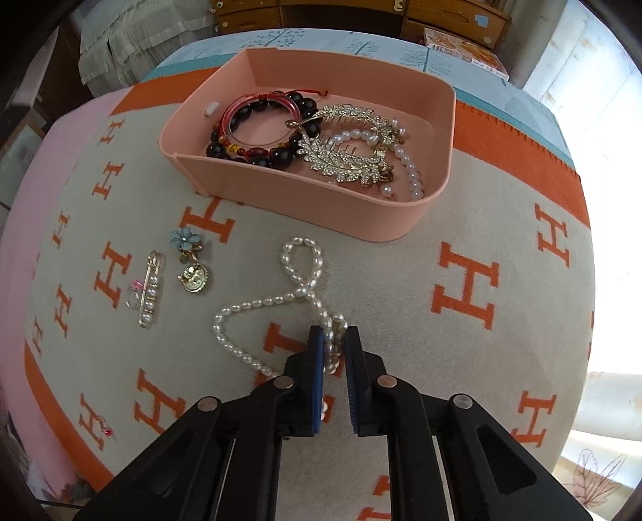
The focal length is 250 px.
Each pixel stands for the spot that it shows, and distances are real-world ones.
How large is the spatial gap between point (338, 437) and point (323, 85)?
30.0 centimetres

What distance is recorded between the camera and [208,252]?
16.6cm

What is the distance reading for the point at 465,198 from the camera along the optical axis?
0.598 ft

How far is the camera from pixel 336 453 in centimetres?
13.7

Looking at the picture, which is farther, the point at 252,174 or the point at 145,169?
the point at 145,169

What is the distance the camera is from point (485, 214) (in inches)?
7.07

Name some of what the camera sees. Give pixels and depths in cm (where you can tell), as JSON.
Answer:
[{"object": "blue flower brooch", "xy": [187, 240], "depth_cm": 16.3}, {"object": "white pearl necklace", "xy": [305, 280]}, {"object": "gold leaf comb", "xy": [345, 160], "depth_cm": 17.2}, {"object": "pearl pin", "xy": [151, 291], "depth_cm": 15.8}, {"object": "pink tray", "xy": [305, 200], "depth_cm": 13.6}, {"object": "dark bead bracelet", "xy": [257, 152]}]

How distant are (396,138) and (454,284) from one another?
0.410 ft

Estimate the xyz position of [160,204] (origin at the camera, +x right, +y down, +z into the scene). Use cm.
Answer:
(-14.5, -5.9, 17.5)

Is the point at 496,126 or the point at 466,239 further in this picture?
the point at 496,126

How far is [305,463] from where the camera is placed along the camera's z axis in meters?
0.134

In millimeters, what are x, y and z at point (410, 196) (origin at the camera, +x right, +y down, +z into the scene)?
(63, -56, 172)

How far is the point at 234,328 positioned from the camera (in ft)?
0.509

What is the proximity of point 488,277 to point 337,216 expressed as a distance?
130 mm

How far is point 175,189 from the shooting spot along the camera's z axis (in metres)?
0.178

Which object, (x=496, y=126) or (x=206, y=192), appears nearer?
(x=206, y=192)

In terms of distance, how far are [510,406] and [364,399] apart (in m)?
0.177

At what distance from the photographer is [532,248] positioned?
174mm
